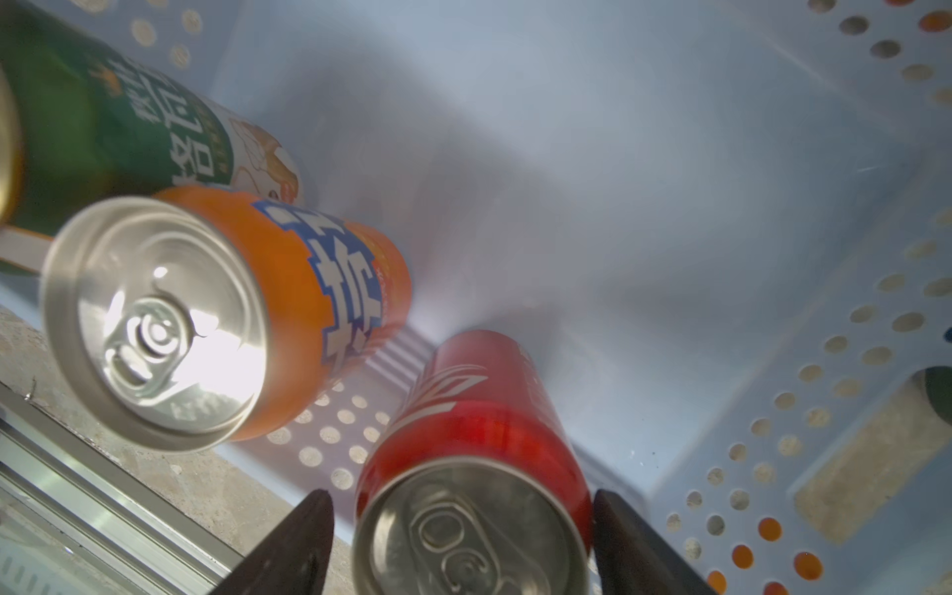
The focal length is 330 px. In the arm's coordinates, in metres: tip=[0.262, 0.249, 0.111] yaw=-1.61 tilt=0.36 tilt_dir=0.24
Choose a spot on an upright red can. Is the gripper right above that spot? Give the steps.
Upright red can: at (479, 427)
Going straight down, the gripper lands at: (463, 507)
Offset right in the image ≈ 0.005 m
Offset up in the image ≈ 0.027 m
Image right, in the arm's axes = (cos(yaw), sin(yaw)) = (cos(-1.61), sin(-1.61)) = (-0.039, -0.999)
Image up, in the arm's axes = (-sin(yaw), cos(yaw)) = (0.999, -0.039)
Move = offset right × image right + offset up × image up = 0.005 × (-0.039, -0.999) + 0.027 × (0.999, -0.039) = (0.027, -0.006) m
New position = tip + move = (0.262, 0.249) + (0.027, -0.006) = (0.289, 0.243) m
Distance to move = √(0.027² + (-0.006)²) = 0.028 m
Lined up (within 0.02 m)? 0.028 ≥ 0.02, so no
